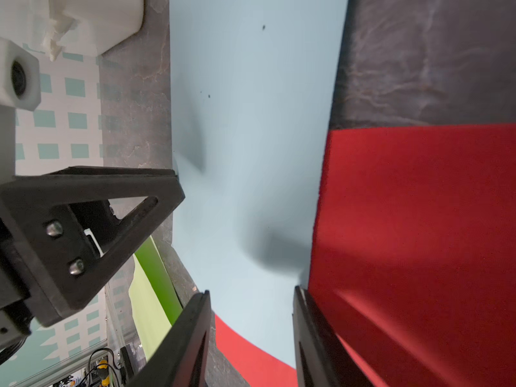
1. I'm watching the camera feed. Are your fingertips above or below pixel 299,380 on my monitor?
above
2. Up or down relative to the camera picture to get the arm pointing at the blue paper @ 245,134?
up
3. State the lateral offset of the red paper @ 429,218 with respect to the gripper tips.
right: 5.4 cm
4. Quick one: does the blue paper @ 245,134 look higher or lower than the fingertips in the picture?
higher
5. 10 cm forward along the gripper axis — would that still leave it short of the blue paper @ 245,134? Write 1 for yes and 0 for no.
0
